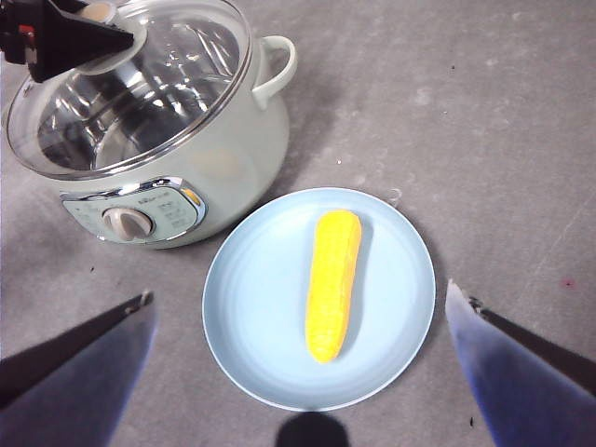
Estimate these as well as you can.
[request] How far past the fingertips, in the pointing direction, is the plate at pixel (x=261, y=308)?
a) 10.0 centimeters
b) 42.9 centimeters
c) 20.7 centimeters
d) 4.8 centimeters
[reply] c
[request] How far past the fingertips, in the pointing direction, is the steamer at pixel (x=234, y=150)?
a) 35.3 centimeters
b) 24.3 centimeters
[reply] b
[request] is the steamer on the gripper's right side
a) No
b) Yes
[reply] a
[request] how far left or right do the fingers have to go to be in line with the plate
a) 3.9 centimeters to the right
b) 3.9 centimeters to the left
[reply] b
